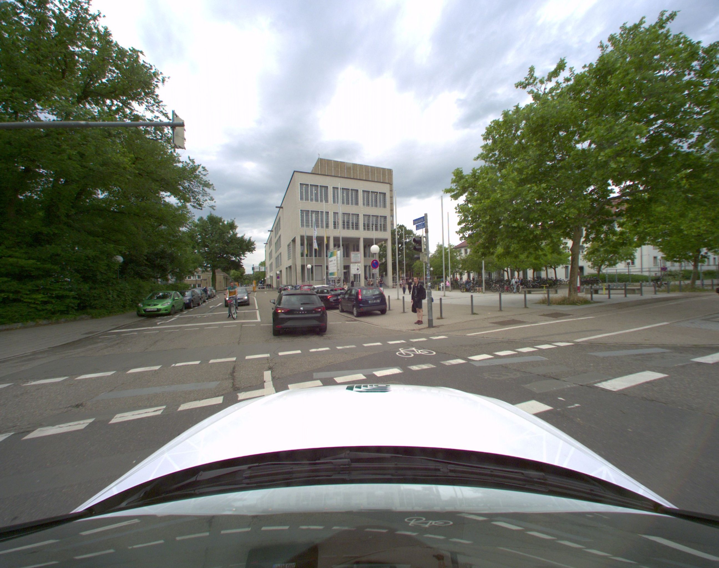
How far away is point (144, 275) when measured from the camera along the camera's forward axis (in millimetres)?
24037

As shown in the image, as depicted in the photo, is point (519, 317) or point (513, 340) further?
point (519, 317)

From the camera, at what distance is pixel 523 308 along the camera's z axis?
12721mm

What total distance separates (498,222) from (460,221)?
14.8 ft

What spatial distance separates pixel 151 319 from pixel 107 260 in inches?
193

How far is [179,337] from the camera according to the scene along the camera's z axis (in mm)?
8728

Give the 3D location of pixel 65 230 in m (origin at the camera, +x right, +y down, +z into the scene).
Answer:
(-16.53, -2.81, 14.88)

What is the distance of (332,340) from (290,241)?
4452 centimetres

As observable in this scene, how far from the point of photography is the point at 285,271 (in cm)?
5652

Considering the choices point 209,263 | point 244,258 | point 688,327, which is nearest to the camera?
point 688,327

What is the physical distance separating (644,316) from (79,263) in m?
24.5

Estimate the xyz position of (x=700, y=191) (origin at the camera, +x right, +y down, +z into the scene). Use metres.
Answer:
(15.76, -4.20, 12.63)

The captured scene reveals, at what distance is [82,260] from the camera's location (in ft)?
44.0

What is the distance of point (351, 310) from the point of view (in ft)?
45.6

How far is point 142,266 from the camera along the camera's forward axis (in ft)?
80.2

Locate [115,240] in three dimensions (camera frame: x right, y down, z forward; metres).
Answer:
(-18.80, -3.15, 20.31)

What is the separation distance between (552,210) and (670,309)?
6239 millimetres

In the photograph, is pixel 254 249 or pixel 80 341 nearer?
pixel 80 341

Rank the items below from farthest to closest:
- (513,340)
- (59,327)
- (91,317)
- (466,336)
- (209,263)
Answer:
(209,263) → (91,317) → (59,327) → (466,336) → (513,340)

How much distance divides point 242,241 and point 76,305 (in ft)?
170

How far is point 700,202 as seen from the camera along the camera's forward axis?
37.4ft

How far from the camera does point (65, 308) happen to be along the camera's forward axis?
44.1ft

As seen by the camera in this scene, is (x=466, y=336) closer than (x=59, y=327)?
Yes
